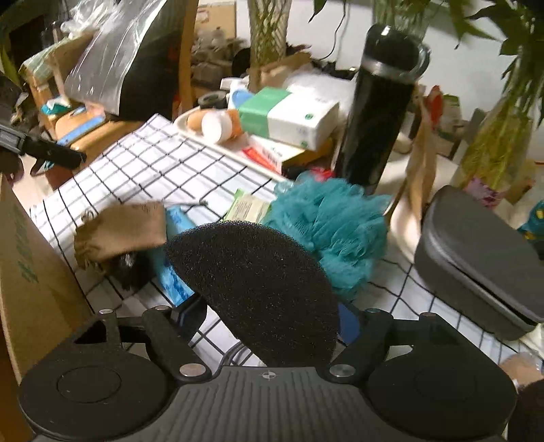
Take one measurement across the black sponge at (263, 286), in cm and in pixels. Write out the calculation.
Actual size ≈ 5.1 cm
Edges: (224, 323), (304, 250)
Size in the image = √((304 - 224)² + (323 - 250)²) = 108 px
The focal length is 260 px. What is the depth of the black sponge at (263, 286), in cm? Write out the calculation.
Distance = focal length × actual size / size in the image = 260 × 5.1 / 108 = 12.3 cm
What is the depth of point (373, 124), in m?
0.242
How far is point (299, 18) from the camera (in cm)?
73.4
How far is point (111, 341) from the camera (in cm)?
6.3
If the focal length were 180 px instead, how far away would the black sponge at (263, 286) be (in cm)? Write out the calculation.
Distance = focal length × actual size / size in the image = 180 × 5.1 / 108 = 8.5 cm
